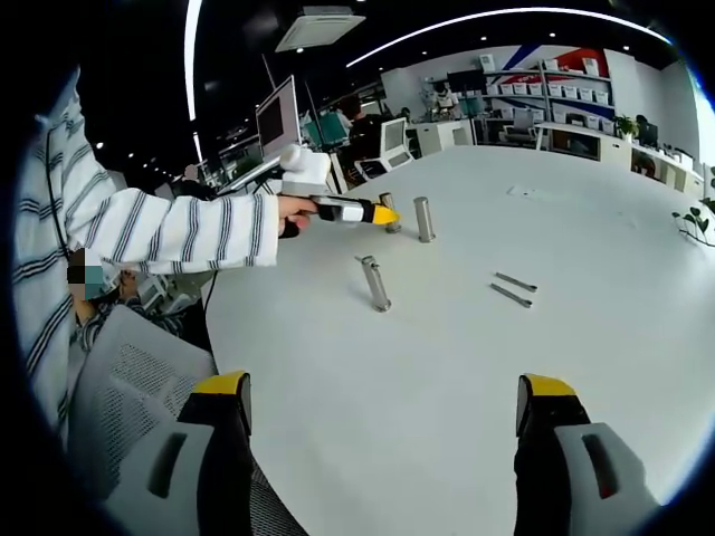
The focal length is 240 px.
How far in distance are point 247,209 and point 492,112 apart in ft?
18.72

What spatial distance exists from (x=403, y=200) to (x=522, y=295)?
0.36 meters

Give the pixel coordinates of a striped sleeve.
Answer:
[169, 229]

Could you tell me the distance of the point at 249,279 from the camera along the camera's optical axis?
0.40m

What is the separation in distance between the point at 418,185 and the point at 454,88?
3865 mm

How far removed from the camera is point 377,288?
0.773 ft

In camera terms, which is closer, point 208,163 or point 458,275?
point 458,275

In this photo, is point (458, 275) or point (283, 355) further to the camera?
point (458, 275)

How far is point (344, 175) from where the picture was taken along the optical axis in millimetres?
2266

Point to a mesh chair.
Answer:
(129, 385)

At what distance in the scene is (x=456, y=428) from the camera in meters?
0.13

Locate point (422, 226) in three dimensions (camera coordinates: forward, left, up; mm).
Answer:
(327, -72, 67)

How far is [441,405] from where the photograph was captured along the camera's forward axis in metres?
0.15

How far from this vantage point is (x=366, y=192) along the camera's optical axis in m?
0.62

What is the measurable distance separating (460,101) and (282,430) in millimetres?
4692

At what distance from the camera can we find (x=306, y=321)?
271mm

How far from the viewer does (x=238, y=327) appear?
29.4cm

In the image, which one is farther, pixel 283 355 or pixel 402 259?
pixel 402 259

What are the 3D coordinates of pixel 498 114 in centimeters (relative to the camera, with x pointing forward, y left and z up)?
(375.5, -276.3, 346.9)
